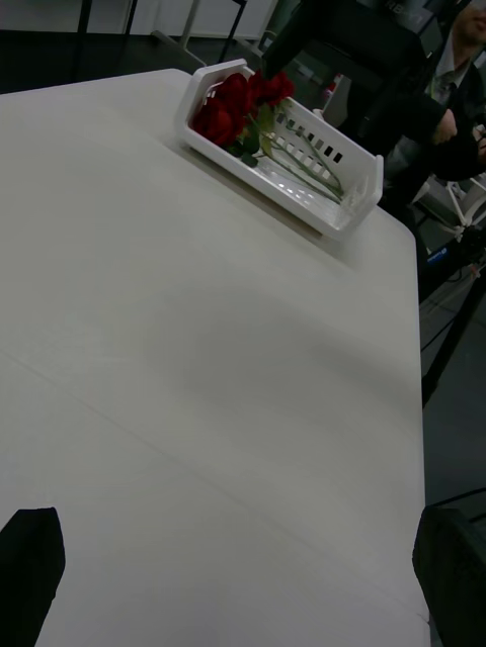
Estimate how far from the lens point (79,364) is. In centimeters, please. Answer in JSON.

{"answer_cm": 34.5}

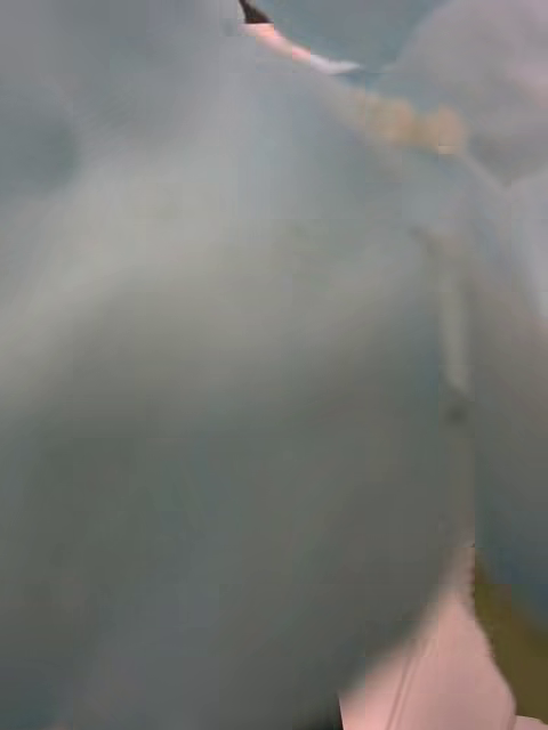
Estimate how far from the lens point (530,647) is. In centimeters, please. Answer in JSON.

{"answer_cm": 20.6}

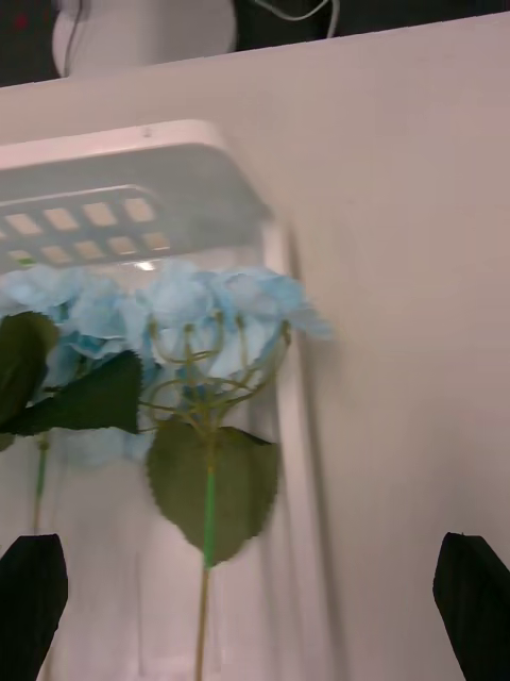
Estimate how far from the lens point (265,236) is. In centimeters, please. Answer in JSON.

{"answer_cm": 28.4}

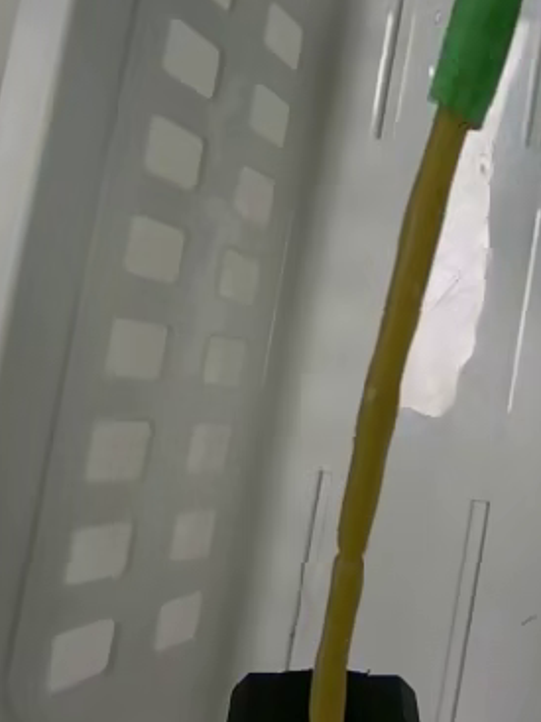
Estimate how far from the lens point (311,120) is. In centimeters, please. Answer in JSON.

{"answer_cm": 24.4}

